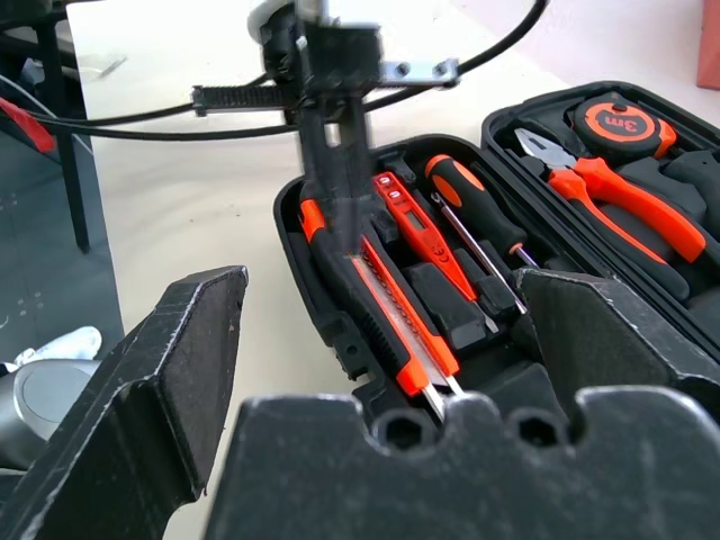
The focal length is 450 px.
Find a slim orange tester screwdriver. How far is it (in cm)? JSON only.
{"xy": [415, 230], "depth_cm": 25.3}
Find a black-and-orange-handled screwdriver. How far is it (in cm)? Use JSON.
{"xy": [477, 221], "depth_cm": 26.0}
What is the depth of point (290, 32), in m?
0.188
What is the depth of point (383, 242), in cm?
25.8
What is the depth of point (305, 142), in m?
0.202
